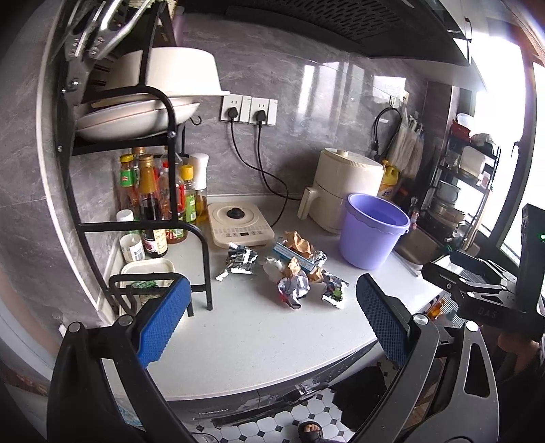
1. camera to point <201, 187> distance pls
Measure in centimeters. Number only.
59.6
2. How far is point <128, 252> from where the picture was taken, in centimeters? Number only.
39.4
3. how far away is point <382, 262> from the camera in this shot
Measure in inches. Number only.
21.0
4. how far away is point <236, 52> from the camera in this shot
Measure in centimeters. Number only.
47.1
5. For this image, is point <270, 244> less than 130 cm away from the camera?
Yes
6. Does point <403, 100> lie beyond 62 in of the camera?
No
